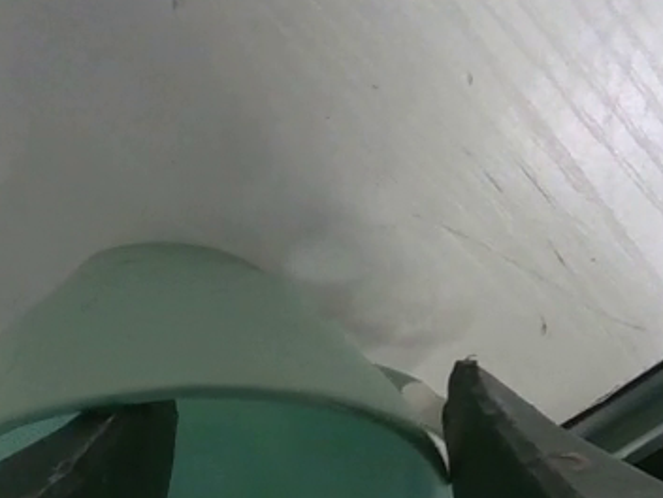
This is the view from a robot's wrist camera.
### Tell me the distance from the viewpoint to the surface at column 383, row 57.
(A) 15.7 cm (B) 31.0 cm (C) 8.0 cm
A

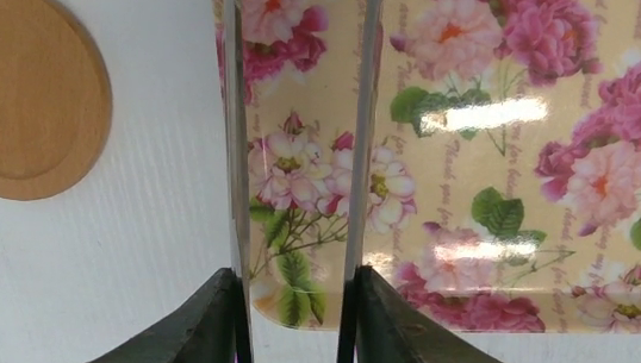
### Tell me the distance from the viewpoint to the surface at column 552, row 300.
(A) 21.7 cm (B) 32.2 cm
A

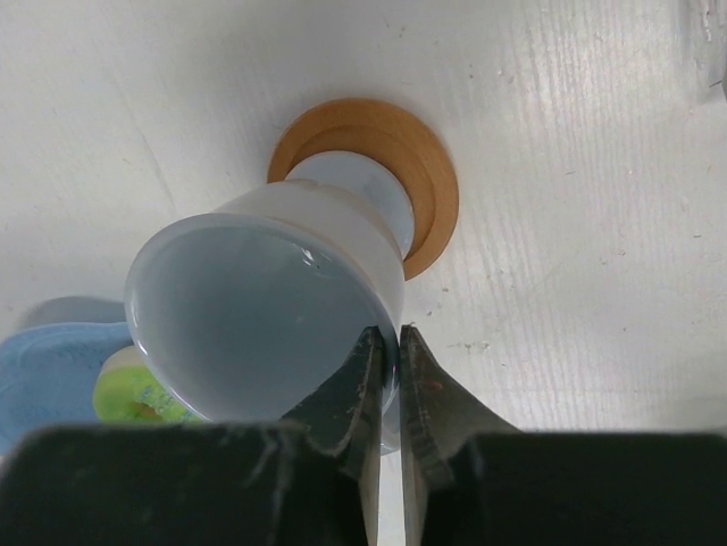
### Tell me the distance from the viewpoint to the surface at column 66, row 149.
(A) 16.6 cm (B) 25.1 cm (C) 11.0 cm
B

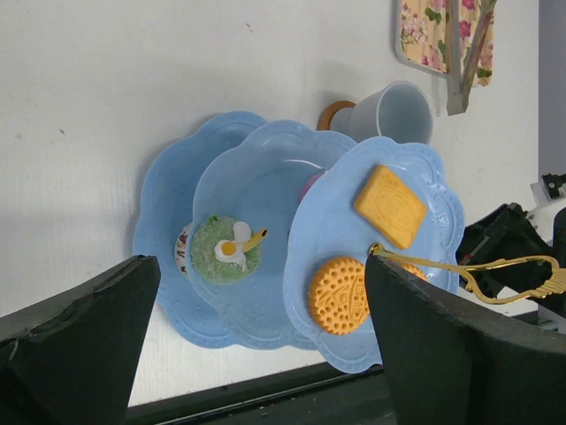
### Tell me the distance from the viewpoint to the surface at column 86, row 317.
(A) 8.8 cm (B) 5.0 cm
A

